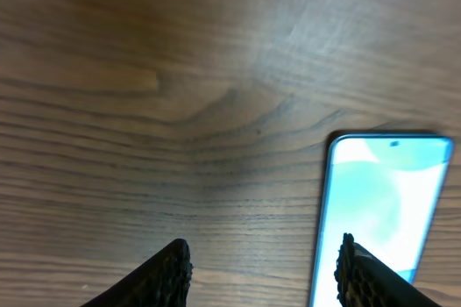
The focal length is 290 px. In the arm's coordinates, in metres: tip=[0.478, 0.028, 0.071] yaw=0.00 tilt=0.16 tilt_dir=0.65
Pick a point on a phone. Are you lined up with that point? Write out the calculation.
Phone: pixel (386, 167)
Spot straight below the gripper: (250, 165)
Gap right in the picture ≈ 0.079 m
Gap up in the picture ≈ 0.000 m
Picture right, in the arm's axes = (cos(yaw), sin(yaw)) = (cos(0.00), sin(0.00)) = (1.000, 0.000)
Picture up, in the arm's axes = (-sin(yaw), cos(yaw)) = (0.000, 1.000)
Move = gap right × picture right + gap up × picture up = 0.079 × (1.000, 0.000) + 0.000 × (0.000, 1.000) = (0.079, 0.000) m
New position = tip + move = (0.478, 0.028) + (0.079, 0.000) = (0.557, 0.028) m
Length of the move = √(0.079² + 0.000²) = 0.079 m
Lined up (within 0.02 m)? 0.079 ≥ 0.02, so no
